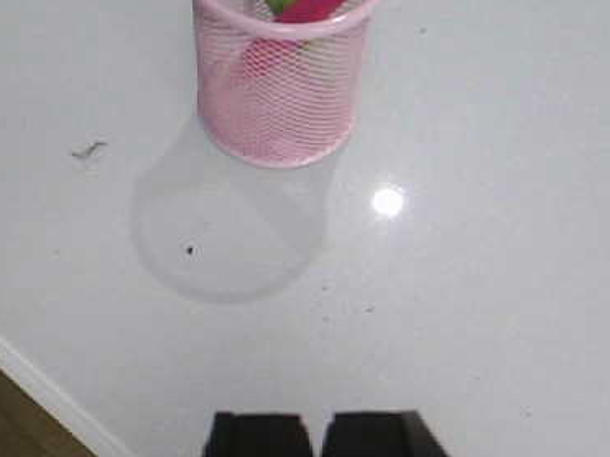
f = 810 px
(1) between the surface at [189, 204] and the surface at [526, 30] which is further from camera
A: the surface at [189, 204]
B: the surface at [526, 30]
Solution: B
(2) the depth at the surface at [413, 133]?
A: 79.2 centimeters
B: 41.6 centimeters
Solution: B
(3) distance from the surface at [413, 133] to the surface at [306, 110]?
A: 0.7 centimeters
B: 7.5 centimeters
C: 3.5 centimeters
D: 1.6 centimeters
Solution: B
